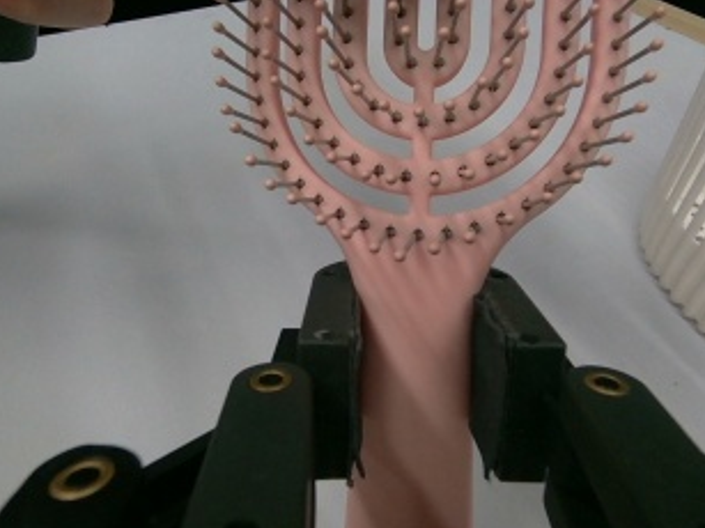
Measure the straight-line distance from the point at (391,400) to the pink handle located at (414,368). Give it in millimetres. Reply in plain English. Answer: The distance of the point at (391,400) from the pink handle located at (414,368) is about 7 mm.
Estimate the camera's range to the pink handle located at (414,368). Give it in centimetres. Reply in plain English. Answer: The pink handle located at (414,368) has a depth from the camera of 8.3 cm.
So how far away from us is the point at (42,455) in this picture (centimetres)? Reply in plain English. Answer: Measured from the camera, the point at (42,455) is 16.4 cm away.
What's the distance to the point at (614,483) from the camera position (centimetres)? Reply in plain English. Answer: The point at (614,483) appears at a camera distance of 5.2 cm.
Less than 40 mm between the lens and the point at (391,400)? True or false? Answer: false
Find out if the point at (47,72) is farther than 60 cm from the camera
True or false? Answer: false
